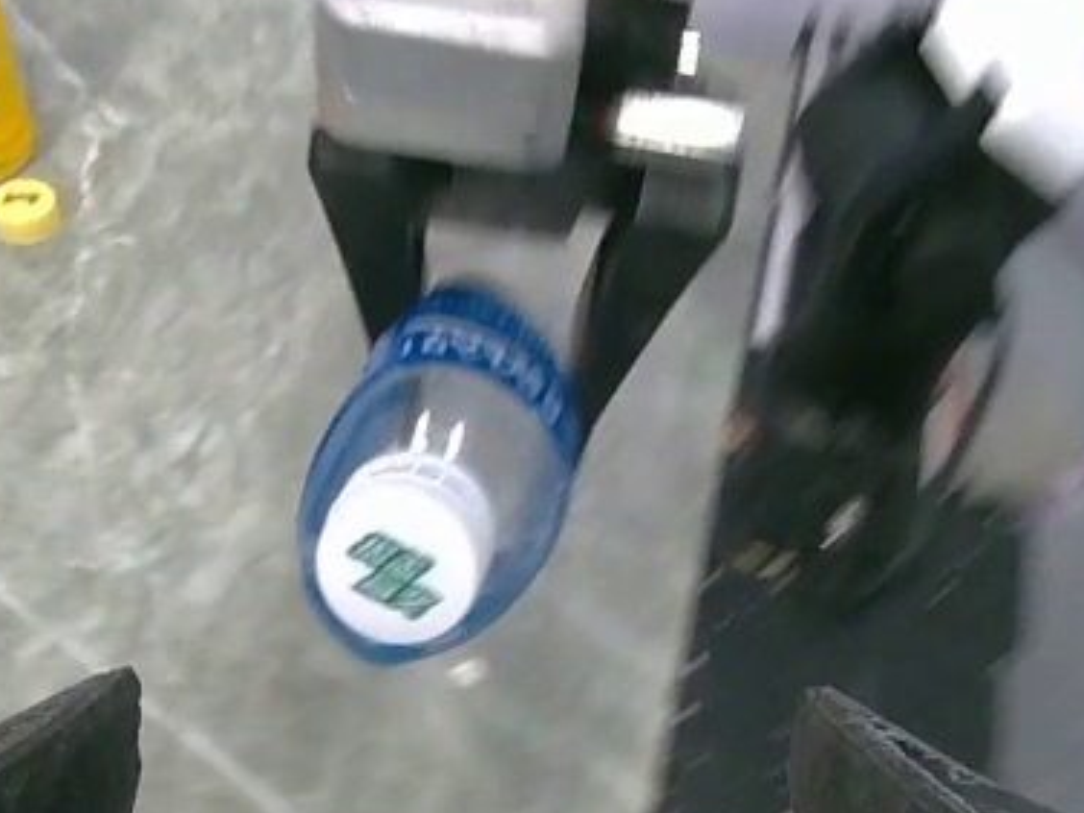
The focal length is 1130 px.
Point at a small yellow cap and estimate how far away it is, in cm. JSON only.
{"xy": [24, 209], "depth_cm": 49.7}
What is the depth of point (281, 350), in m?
0.48
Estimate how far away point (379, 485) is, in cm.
19.5
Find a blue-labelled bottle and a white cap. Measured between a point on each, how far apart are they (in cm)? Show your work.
Blue-labelled bottle: pixel (445, 459), depth ≈ 20.8 cm
White cap: pixel (407, 537), depth ≈ 19.4 cm
Difference in the image plane ≈ 1.6 cm
Depth difference = 20.8 - 19.4 = 1.4 cm
Distance = √(difference in the image plane² + depth difference²) = √(1.6² + 1.4²) = 2.1 cm
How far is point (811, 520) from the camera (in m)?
0.44
